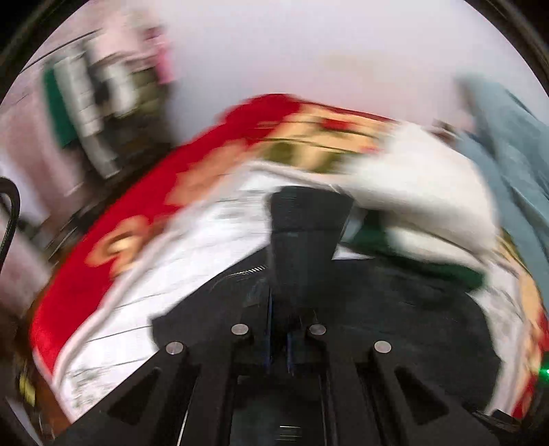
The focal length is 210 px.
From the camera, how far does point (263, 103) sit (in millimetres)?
818

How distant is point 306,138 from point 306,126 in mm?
104

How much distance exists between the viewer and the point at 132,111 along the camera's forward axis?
0.867 m

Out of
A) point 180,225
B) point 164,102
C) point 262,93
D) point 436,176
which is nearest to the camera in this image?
point 436,176

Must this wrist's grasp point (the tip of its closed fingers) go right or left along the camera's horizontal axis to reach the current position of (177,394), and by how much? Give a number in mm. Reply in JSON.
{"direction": "left", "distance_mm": 29}

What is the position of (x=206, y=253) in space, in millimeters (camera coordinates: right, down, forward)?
(-112, 35, 334)

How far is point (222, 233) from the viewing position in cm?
36.0

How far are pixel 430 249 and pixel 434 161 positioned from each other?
0.463ft

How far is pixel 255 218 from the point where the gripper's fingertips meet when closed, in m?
0.261

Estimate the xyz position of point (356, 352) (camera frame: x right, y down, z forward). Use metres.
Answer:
(0.029, 0.042, 0.061)

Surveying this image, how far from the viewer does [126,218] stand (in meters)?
0.390

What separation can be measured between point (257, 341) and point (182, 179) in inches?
19.17

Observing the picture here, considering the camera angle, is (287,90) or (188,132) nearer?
(287,90)

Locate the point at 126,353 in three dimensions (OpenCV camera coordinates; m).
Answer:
(-0.220, 0.180, 0.215)

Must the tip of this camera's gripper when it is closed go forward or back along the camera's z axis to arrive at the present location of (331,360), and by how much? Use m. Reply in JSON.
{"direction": "back", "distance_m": 0.074}

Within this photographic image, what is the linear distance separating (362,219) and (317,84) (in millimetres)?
852

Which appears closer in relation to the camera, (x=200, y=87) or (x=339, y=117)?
(x=339, y=117)

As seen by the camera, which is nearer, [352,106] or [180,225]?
[180,225]

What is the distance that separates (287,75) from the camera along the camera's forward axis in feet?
2.696

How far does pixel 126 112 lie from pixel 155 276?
3.677 feet

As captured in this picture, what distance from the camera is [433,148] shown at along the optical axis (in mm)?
269

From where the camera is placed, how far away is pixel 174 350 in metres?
0.059

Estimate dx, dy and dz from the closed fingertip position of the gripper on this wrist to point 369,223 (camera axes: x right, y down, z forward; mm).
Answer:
(145, -49, 166)

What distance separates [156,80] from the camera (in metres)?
0.980

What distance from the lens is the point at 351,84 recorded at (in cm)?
73.3

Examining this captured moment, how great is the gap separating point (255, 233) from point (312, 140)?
1.285 feet

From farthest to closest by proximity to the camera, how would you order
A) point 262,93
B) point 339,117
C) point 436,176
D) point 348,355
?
point 262,93 > point 339,117 > point 436,176 > point 348,355
